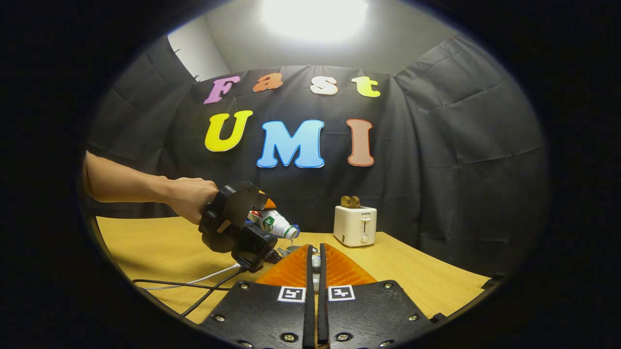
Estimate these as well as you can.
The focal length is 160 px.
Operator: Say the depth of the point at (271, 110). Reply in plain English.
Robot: The range from the camera to the point at (271, 110) is 869 millimetres.
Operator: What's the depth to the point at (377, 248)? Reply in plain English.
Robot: The estimated depth of the point at (377, 248) from the camera is 471 millimetres.
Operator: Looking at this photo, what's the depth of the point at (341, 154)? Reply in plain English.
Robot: The depth of the point at (341, 154) is 796 millimetres.
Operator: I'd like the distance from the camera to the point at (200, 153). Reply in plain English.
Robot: Looking through the camera, the point at (200, 153) is about 786 millimetres away.
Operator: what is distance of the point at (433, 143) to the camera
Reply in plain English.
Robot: The distance between the lens and the point at (433, 143) is 601 millimetres.
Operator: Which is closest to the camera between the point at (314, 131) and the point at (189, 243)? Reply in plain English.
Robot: The point at (314, 131) and the point at (189, 243) differ in depth, and the closer of them is the point at (189, 243).
